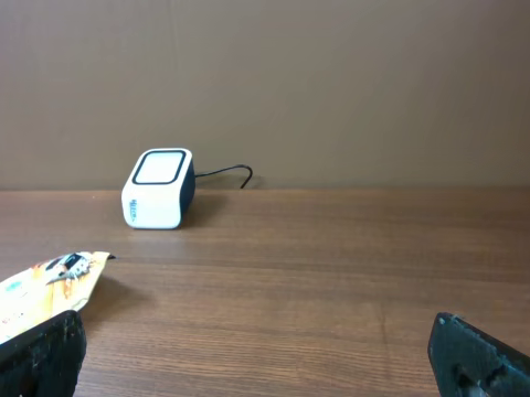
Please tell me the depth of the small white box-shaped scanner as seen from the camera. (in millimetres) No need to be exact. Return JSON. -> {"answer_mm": 513}
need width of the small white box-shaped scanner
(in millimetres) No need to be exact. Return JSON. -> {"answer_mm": 103}
